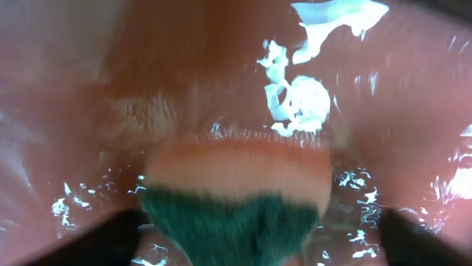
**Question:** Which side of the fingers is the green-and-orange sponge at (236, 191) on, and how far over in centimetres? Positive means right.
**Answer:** -0.6

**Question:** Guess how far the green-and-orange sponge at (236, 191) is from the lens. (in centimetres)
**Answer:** 7.5

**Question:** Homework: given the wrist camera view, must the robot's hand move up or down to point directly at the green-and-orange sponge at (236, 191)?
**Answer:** up

